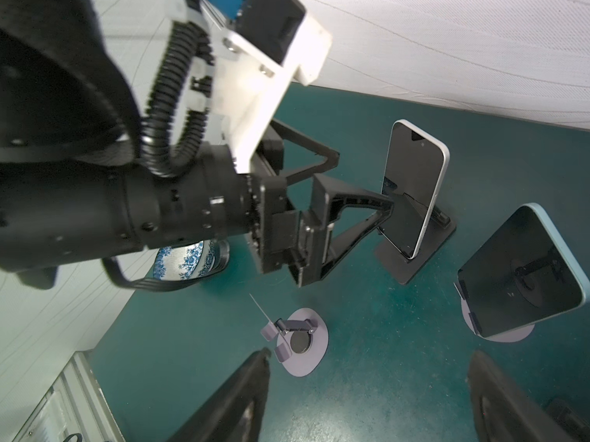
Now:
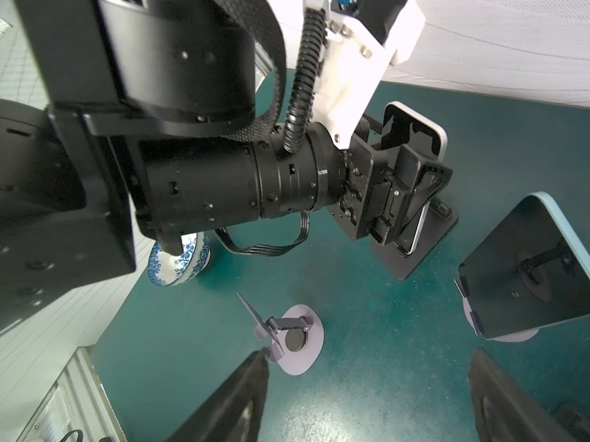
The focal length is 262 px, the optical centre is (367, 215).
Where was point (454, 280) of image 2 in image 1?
[453, 284]
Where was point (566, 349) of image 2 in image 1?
[557, 348]
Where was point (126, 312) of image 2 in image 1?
[127, 316]
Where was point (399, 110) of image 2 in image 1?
[405, 127]
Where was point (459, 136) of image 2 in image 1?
[456, 151]
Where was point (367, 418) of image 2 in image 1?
[370, 416]
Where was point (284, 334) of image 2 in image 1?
[289, 336]
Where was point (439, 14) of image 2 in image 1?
[440, 40]
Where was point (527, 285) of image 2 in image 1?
[521, 285]
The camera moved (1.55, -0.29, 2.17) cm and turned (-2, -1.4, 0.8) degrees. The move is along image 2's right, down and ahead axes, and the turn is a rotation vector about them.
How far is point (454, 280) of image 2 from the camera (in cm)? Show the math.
In image 1: (453, 284)
Lens distortion: small
With the camera's turn undone = (453, 284) rotated by (2, 1.4, -0.8) degrees = (460, 274)
Parallax in x = 460 − 454 = 6 px, too small to triangulate
Depth ≈ 32.8 cm
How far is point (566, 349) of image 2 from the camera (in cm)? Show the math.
In image 1: (557, 348)
Lens distortion: small, but non-square pixels can throw off triangulation
Depth ≈ 26.5 cm
